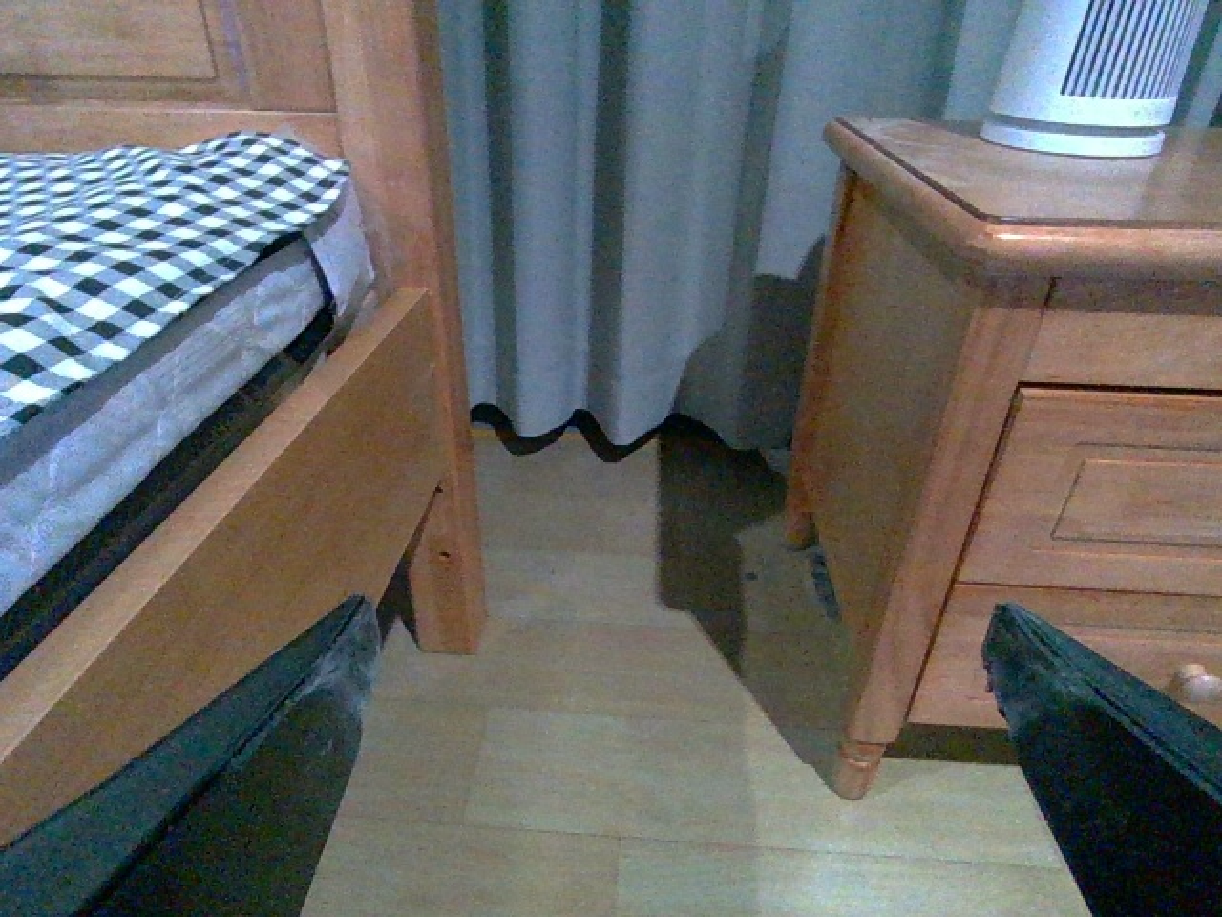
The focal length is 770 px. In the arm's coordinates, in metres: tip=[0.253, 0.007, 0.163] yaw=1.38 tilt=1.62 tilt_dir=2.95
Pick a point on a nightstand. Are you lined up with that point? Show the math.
Nightstand: at (917, 383)
Where the gripper would land if lowered vertically: below the image
Gap right in the image ≈ 0.192 m
Gap up in the image ≈ 0.374 m
Image right, in the arm's axes = (cos(yaw), sin(yaw)) = (cos(1.38), sin(1.38)) = (0.190, 0.982)
Image up, in the arm's axes = (-sin(yaw), cos(yaw)) = (-0.982, 0.190)
Move = gap right * image right + gap up * image up = 0.192 * (0.190, 0.982) + 0.374 * (-0.982, 0.190) = (-0.331, 0.260) m
Target = tip + move = (0.253, 0.007) + (-0.331, 0.260) = (-0.078, 0.267) m
Distance to move = sqrt((-0.331)^2 + 0.260^2) = 0.421 m
Lined up (within 0.02 m)? 0.421 >= 0.02, so no
